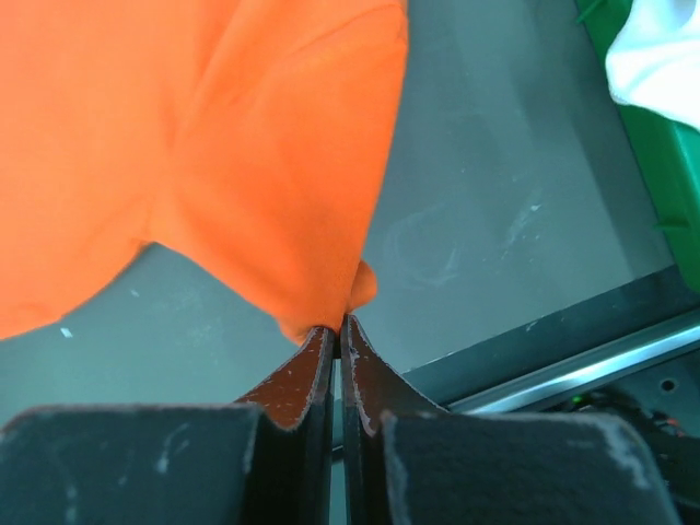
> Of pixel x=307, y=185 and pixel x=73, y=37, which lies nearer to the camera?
Pixel x=307, y=185.
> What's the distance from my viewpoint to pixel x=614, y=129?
Around 25.0cm.
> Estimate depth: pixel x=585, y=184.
Around 25.6cm.
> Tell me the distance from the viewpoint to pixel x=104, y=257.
Around 28.4cm.
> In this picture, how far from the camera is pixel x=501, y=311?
Around 27.1cm.
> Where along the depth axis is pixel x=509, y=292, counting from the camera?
Around 26.9cm.
